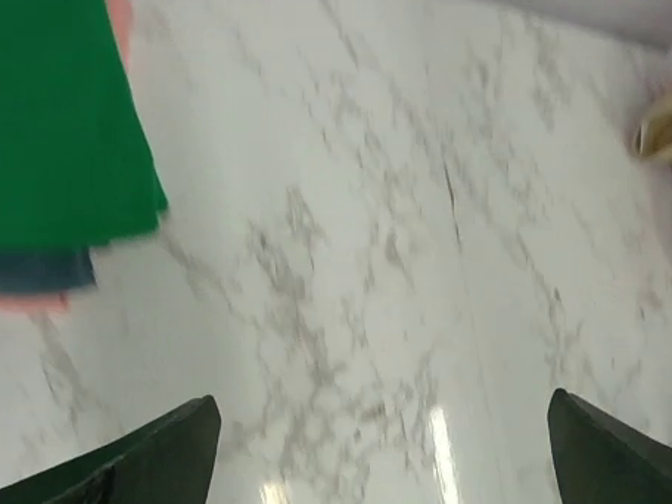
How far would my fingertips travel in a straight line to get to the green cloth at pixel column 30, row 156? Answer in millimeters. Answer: roughly 277 millimeters
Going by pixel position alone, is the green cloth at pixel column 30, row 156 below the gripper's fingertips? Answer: no
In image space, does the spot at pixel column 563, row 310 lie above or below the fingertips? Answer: above
